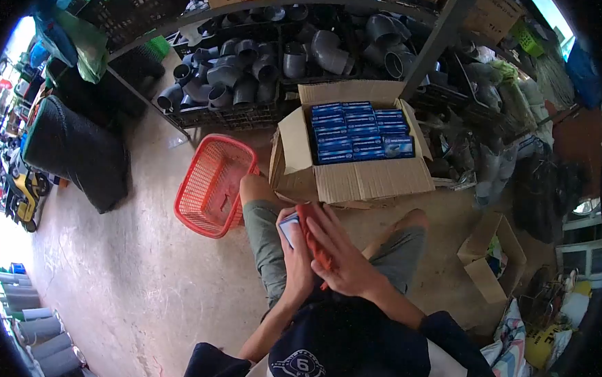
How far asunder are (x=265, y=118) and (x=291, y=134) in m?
0.364

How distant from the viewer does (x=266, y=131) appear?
1.050 meters

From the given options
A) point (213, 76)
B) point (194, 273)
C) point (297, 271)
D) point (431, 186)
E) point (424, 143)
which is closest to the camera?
point (297, 271)

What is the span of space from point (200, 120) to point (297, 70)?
60.8 centimetres

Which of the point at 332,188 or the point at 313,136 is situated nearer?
the point at 332,188

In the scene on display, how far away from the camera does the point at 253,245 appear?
0.540 metres

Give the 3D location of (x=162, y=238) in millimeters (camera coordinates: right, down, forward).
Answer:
(-840, 304, 1057)

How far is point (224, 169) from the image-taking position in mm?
1122

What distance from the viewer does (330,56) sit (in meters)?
0.758

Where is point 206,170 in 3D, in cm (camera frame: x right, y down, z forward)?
(-49.8, -9.6, 102.9)

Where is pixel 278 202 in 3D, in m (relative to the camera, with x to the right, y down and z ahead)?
(-0.061, 0.039, 0.574)

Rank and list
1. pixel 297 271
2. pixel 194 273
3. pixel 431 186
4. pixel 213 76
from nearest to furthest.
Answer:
1. pixel 297 271
2. pixel 431 186
3. pixel 213 76
4. pixel 194 273

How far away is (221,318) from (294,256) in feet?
3.273

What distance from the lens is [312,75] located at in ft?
2.736

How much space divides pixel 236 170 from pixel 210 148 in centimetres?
21.9

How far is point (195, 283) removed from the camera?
0.988m

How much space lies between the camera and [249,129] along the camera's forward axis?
1.024m

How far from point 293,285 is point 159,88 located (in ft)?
5.861

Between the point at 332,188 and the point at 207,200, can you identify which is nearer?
the point at 332,188

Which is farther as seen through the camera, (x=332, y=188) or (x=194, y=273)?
(x=194, y=273)

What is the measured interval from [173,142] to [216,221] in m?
0.642

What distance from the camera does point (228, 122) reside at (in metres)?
0.968

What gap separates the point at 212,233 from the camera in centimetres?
84.8
